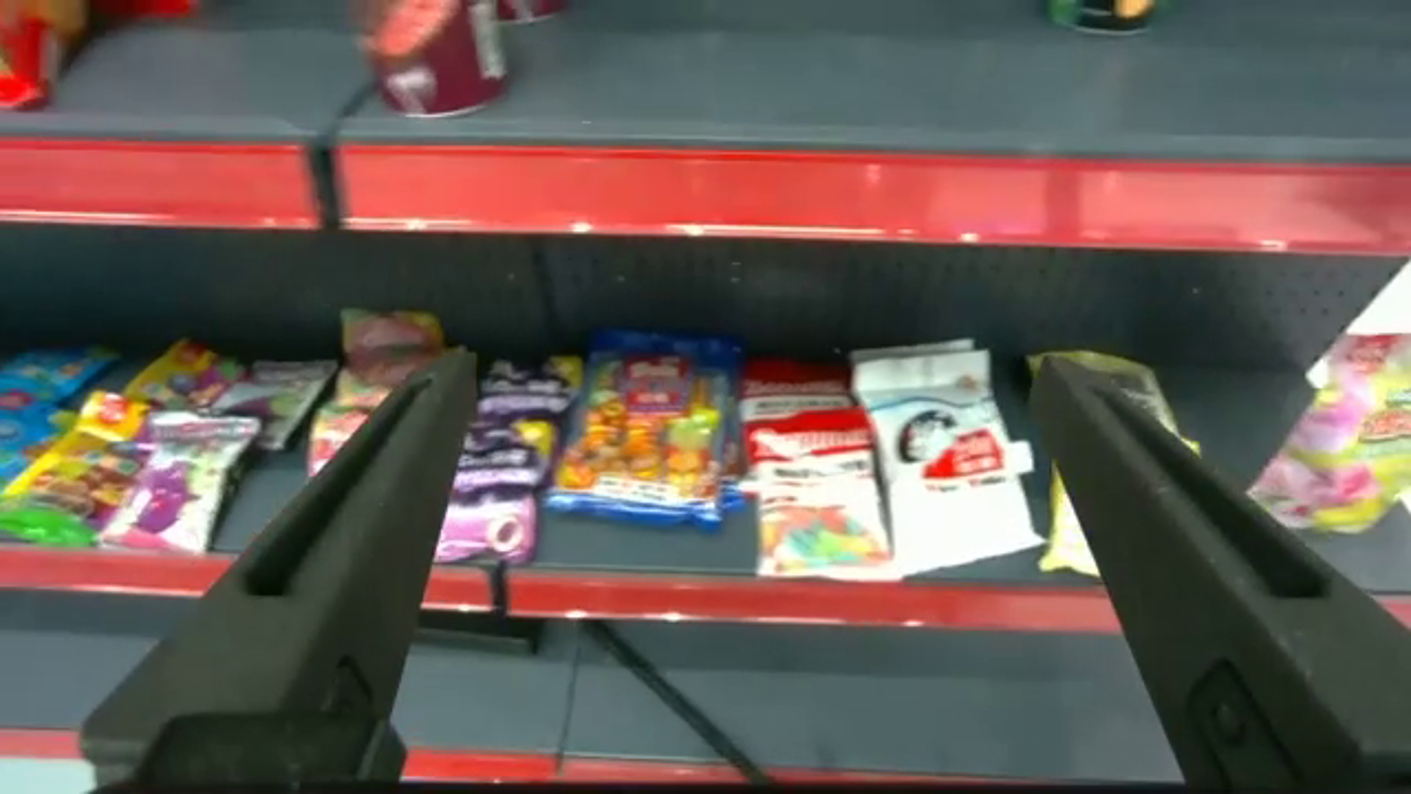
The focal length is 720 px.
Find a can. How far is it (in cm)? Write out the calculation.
Pixel: (433, 36)
Endpoints: (371, 58), (503, 58)
Apparent span = 503 − 371 = 132 px
Real span ≈ 6.2 cm
Depth = focal length × real span ÷ apparent span = 720 × 6.2 ÷ 132 = 33.8 cm
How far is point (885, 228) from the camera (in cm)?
34.6
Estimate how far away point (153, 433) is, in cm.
73.0
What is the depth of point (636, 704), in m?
0.95
